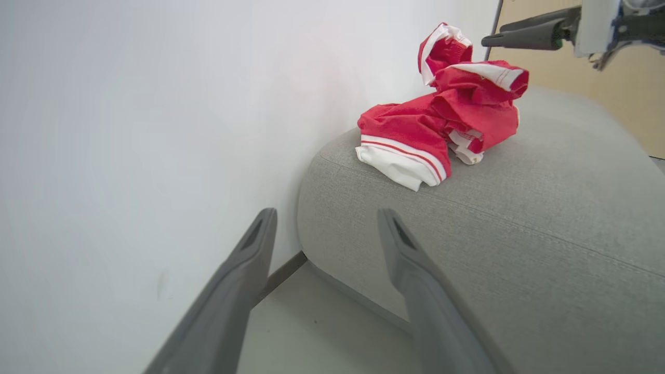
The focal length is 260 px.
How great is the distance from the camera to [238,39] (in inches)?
13.19

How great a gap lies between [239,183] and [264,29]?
0.232 m

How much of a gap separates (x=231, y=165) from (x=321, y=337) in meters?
0.367

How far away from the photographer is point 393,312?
1.359 ft

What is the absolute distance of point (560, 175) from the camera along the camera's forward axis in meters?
0.305

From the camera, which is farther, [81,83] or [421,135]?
[421,135]

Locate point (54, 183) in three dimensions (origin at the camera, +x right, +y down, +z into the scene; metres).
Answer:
(-0.273, 0.004, 0.237)

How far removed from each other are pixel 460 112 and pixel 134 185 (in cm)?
40.6

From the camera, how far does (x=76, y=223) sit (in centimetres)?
26.1

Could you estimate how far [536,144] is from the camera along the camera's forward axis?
366mm

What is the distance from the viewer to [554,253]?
0.844 ft

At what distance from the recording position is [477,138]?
12.69 inches

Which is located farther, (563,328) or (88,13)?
(563,328)

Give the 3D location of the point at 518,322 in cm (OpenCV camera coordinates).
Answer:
(21.1, 16.2, 28.3)

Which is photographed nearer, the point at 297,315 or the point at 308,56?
the point at 308,56

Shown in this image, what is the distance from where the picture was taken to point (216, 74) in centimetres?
32.8

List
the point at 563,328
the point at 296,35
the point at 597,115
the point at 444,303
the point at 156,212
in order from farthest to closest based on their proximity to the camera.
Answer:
the point at 597,115, the point at 296,35, the point at 156,212, the point at 563,328, the point at 444,303

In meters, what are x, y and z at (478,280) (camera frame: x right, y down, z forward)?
(0.172, 0.119, 0.298)

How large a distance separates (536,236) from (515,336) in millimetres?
125

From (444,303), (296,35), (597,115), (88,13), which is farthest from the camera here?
(597,115)

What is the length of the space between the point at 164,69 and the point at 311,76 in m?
0.240

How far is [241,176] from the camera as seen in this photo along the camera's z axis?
41.4 centimetres

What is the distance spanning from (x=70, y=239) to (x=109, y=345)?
175 mm
